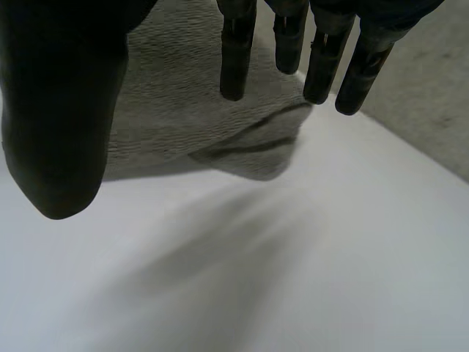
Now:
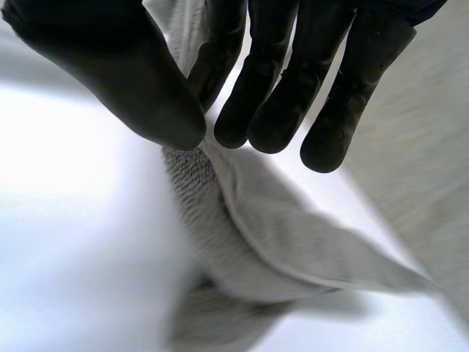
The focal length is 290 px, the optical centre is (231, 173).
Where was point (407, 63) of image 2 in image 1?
out of view
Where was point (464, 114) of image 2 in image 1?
out of view
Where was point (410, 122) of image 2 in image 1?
out of view
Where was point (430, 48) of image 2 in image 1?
out of view
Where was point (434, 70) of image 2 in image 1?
out of view
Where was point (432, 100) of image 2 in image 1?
out of view
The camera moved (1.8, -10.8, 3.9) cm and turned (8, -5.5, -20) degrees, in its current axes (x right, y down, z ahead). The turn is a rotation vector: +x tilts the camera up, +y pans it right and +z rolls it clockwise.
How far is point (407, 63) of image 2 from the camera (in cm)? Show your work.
Same point in image 1: out of view, so can't triangulate
Depth by eye ≈ 62.0 cm
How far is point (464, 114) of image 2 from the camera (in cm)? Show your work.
Same point in image 1: out of view, so can't triangulate
Depth by eye ≈ 53.6 cm
